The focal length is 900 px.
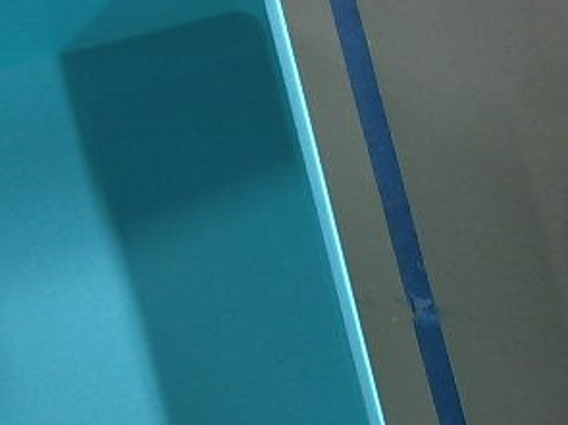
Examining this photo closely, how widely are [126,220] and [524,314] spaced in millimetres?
156

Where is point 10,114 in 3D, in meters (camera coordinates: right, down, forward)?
(-0.103, -0.037, 0.354)

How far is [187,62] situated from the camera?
13.68 inches

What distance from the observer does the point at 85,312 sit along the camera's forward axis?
13.71 inches

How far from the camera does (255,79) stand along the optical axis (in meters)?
0.345

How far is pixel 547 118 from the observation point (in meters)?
0.334

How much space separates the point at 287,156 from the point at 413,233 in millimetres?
56

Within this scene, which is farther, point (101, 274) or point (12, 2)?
point (101, 274)

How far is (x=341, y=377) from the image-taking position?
1.108 ft

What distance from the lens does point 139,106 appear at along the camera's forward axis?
1.144ft

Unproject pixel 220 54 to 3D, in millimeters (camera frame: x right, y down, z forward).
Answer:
(-24, -59, 346)

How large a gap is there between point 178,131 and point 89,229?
50mm

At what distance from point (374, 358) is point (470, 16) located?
0.135m

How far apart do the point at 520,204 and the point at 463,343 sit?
0.057 m

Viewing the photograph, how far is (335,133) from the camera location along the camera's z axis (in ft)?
1.121

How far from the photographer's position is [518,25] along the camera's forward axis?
1.103 ft

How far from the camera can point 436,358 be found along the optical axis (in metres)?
0.335

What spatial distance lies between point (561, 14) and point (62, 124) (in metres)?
0.193

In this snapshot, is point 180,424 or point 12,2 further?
point 180,424

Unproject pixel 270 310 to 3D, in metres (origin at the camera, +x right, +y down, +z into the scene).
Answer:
(-0.005, 0.037, 0.342)
